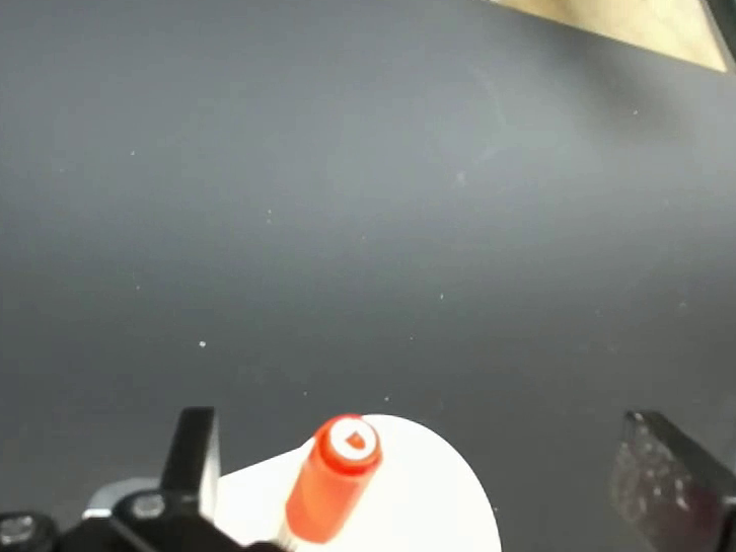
Tell me the distance between the camera and the red-ended marker at (x=328, y=487).
(A) 5.1 centimeters
(B) 18.9 centimeters
(C) 9.9 centimeters
-> B
Tell me the distance between the camera and the white cup at (x=435, y=521).
(A) 91.4 centimeters
(B) 22.8 centimeters
(C) 45.6 centimeters
(D) 11.4 centimeters
-> B
Tell me the distance between the camera and the black table at (x=137, y=238).
(A) 31.0 centimeters
(B) 6.8 centimeters
(C) 66.3 centimeters
(D) 14.5 centimeters
-> A
How wide does the red-ended marker at (x=328, y=487) measure?
-> 1.7 centimeters
